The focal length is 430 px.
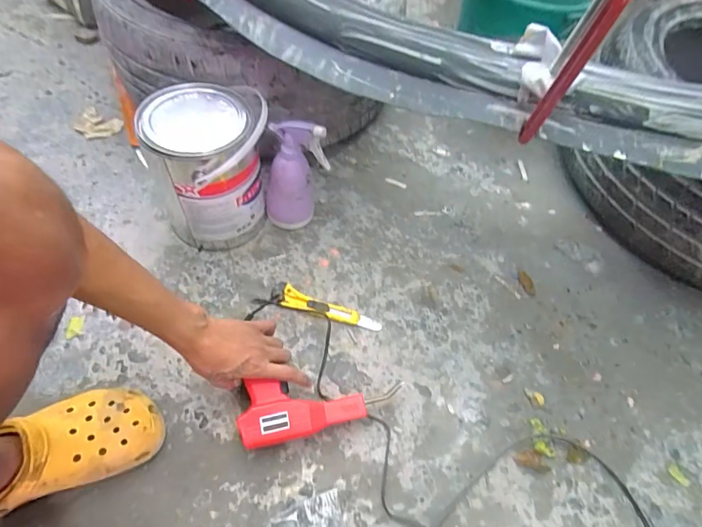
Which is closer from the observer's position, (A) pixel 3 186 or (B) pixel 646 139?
(A) pixel 3 186

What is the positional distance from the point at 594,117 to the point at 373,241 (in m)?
0.385

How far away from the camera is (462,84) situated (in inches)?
21.14

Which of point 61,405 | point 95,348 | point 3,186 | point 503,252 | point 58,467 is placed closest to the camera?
point 3,186

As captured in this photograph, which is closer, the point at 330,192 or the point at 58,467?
the point at 58,467

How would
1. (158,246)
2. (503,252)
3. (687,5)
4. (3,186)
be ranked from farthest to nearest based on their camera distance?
(687,5), (503,252), (158,246), (3,186)

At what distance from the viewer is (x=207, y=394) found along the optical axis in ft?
1.948

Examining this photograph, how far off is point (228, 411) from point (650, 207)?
2.490 ft

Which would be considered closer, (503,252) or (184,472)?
(184,472)

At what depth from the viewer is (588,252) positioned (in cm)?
79.4

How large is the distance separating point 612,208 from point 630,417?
1.257ft

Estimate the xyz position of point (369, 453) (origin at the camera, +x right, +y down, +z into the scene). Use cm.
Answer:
(2.5, 25.5, 57.1)

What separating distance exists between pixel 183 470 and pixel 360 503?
8.99 inches

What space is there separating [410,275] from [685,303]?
50.1 centimetres

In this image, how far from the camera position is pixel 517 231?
0.816 meters

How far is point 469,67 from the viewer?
0.538 meters

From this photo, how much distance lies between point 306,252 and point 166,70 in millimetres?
375

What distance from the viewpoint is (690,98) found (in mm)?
514

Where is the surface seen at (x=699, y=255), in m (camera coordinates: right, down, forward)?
(0.584, -0.014, 0.713)

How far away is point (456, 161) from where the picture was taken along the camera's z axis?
915 millimetres

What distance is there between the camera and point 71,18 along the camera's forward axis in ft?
3.403

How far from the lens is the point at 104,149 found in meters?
0.824

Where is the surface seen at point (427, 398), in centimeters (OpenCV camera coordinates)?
(11.2, 19.6, 61.8)
